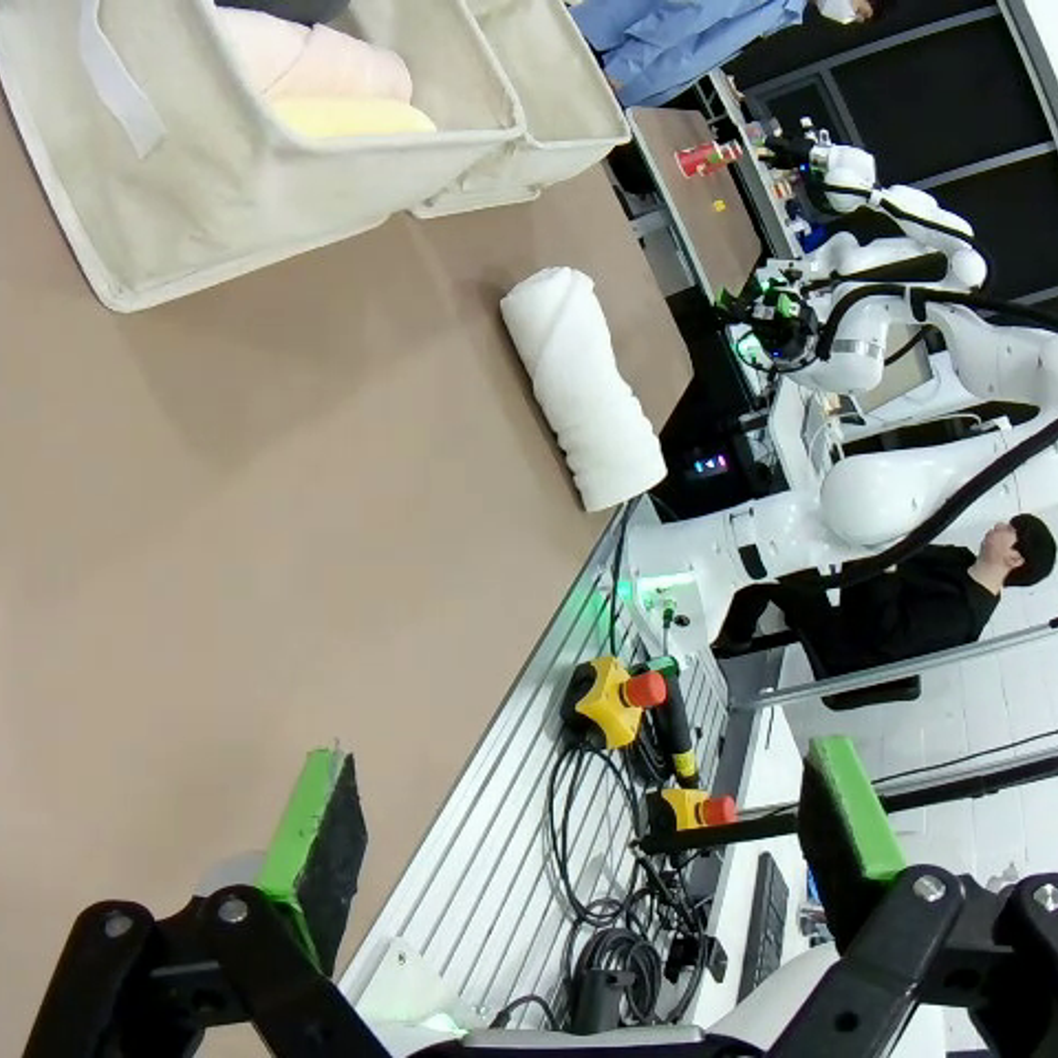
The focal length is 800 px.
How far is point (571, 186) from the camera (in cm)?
92.1
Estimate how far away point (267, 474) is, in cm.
40.2
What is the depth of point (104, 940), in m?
0.083
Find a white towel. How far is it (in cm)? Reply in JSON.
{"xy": [585, 386], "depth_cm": 65.7}
